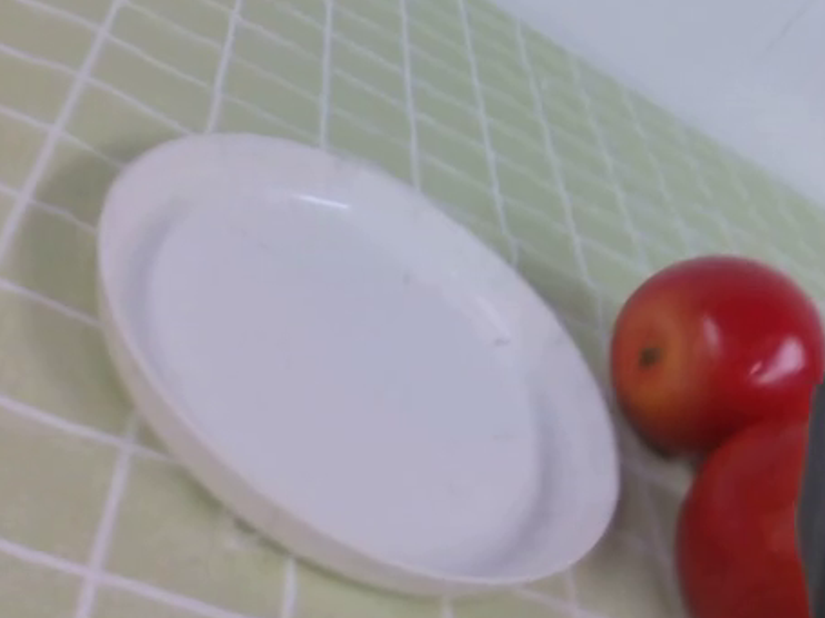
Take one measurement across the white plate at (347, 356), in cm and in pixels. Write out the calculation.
Real size ≈ 17.7 cm
Edges: (114, 182), (582, 557)
Size in pixels = sqrt((582 - 114)^2 + (557 - 182)^2) = 600 px
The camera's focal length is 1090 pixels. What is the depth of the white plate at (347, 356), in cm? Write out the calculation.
Depth = focal length * real size / size in pixels = 1090 * 17.7 / 600 = 32.2 cm
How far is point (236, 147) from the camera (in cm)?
38.3
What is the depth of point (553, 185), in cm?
58.0
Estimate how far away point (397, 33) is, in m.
0.62
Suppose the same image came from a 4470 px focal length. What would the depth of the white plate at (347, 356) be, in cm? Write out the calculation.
Depth = focal length * real size / size in pixels = 4470 * 17.7 / 600 = 131.9 cm
